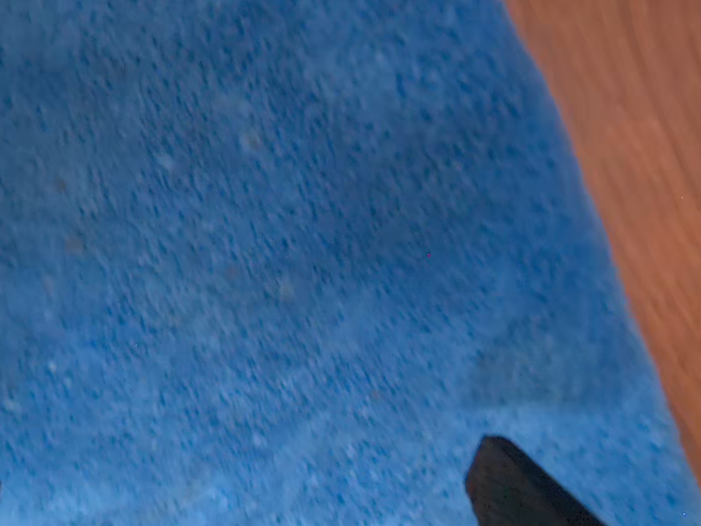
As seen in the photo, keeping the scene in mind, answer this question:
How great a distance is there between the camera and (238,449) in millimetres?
126

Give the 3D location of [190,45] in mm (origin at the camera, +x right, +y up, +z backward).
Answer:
(-28, 36, -83)

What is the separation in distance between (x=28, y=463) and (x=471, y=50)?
0.426 ft

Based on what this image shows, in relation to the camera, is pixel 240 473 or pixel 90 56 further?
pixel 240 473

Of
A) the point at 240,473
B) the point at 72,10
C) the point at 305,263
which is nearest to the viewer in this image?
the point at 72,10

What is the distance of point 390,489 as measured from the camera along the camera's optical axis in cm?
13.9

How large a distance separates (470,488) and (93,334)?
0.08 m

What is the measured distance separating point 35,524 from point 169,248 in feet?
0.27

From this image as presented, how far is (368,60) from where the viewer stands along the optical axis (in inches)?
3.45

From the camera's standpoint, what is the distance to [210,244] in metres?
0.10

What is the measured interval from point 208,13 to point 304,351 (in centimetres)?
6.9

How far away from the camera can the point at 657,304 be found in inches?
4.95

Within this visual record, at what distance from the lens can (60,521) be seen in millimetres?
128

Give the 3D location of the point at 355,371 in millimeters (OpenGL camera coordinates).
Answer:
(0, -22, -121)

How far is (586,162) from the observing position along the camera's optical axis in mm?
107

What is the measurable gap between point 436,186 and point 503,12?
0.03m

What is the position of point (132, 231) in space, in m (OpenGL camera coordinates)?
(-0.044, 0.006, -0.096)

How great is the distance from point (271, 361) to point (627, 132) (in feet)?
0.27

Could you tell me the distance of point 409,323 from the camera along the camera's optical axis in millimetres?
117

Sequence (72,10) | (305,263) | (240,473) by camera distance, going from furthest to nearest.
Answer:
(240,473), (305,263), (72,10)

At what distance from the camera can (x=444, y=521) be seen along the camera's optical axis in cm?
14.7

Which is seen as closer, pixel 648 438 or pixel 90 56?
pixel 90 56

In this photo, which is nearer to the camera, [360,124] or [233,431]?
[360,124]
